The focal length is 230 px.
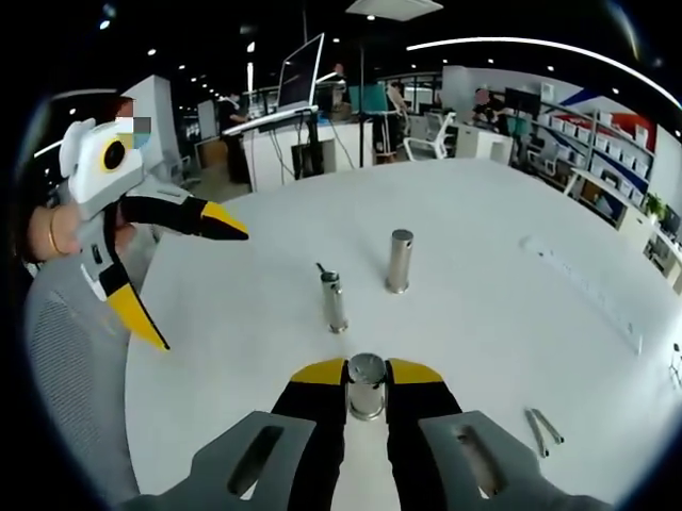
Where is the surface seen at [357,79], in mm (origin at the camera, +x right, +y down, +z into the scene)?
(25, -1403, 1342)

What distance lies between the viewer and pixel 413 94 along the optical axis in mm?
3878

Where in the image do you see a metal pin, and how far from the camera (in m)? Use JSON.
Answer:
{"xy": [368, 399], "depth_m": 0.113}

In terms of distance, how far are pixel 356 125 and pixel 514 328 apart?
203.5 centimetres

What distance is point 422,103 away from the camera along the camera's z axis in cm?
392.3

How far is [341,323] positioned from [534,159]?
4.82 meters

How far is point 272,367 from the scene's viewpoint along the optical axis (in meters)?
0.16

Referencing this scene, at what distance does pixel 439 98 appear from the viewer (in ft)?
12.75

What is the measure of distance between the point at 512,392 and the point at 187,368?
11.41 inches

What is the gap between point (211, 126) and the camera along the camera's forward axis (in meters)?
3.05

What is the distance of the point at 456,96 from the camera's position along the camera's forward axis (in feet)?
12.38

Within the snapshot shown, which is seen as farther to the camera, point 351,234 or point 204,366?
point 351,234

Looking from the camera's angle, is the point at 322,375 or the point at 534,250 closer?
the point at 322,375

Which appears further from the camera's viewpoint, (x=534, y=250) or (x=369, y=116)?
(x=369, y=116)

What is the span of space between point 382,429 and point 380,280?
15.3 centimetres

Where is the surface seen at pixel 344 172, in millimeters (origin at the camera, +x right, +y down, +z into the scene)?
(-25, -222, 549)

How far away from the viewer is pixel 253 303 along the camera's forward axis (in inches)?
8.60

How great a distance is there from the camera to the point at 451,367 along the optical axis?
0.16 metres
